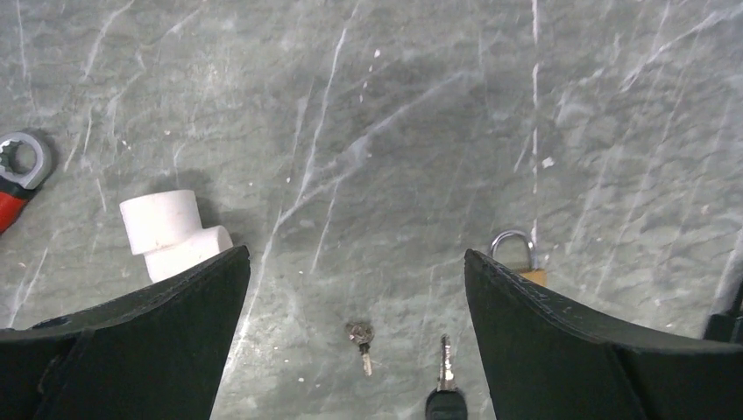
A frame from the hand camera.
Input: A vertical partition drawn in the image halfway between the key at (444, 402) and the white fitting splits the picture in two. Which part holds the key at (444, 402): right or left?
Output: right
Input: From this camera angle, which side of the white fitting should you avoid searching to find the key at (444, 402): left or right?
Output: left
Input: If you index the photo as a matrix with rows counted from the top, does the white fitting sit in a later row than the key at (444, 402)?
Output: no
